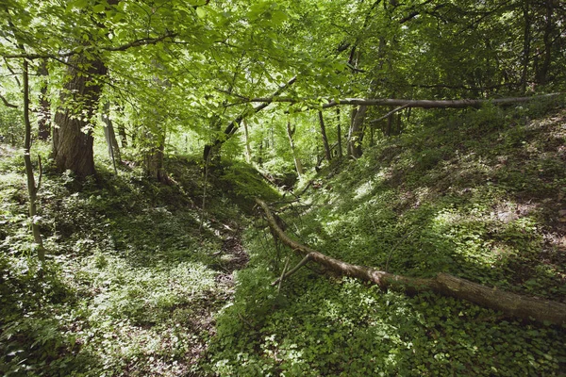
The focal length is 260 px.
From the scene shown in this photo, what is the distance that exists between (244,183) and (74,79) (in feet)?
31.1

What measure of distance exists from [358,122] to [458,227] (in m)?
8.68

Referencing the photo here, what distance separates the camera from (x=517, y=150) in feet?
21.9

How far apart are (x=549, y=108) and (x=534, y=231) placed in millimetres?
5134

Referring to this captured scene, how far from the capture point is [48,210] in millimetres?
7113

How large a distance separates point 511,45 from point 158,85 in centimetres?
1275

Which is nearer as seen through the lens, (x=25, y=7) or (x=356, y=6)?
(x=25, y=7)

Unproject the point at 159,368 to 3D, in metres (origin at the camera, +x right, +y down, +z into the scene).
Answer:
(-1.84, 2.71, 3.94)

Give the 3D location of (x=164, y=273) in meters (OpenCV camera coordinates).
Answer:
(-3.02, 2.18, 6.71)

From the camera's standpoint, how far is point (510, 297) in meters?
3.55

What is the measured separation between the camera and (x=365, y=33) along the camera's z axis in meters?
9.36

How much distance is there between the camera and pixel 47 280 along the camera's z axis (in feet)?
16.9

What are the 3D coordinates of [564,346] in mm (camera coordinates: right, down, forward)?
(3251, 1824, 3039)

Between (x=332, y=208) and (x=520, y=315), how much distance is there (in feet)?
20.5

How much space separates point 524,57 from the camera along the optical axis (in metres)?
9.48

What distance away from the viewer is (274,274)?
617cm

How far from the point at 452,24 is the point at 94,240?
44.7 ft

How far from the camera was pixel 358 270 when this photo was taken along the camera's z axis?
5.04 metres

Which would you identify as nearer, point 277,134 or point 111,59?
point 111,59

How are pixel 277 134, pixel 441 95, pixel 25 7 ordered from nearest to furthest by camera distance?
1. pixel 25 7
2. pixel 441 95
3. pixel 277 134

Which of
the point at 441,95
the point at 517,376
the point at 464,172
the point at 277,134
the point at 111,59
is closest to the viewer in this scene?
the point at 517,376

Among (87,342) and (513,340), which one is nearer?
(513,340)

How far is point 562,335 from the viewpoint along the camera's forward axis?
3148mm
